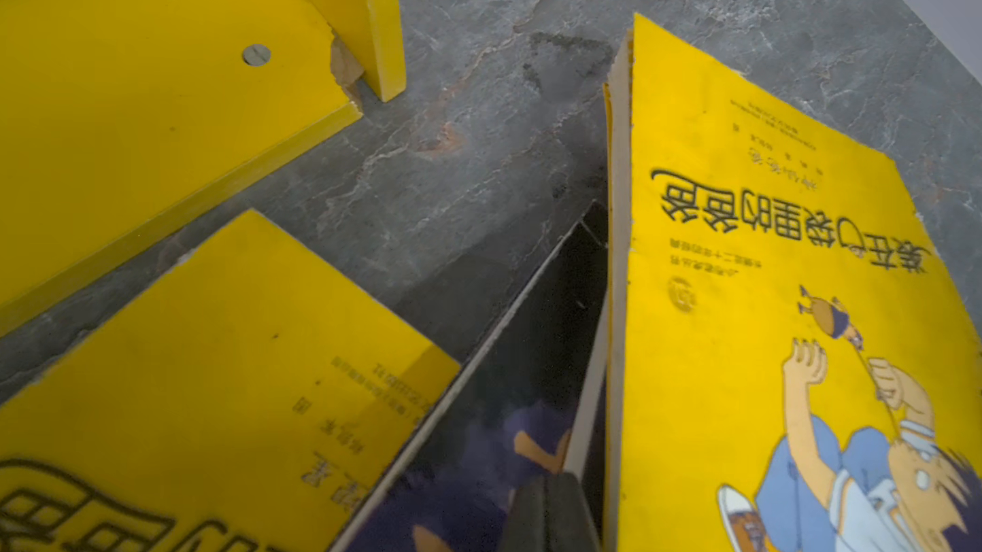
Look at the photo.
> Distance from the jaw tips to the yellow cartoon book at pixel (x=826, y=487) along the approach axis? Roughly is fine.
Around 2 centimetres
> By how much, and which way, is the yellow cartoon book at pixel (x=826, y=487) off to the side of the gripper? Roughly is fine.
Right: 8 centimetres
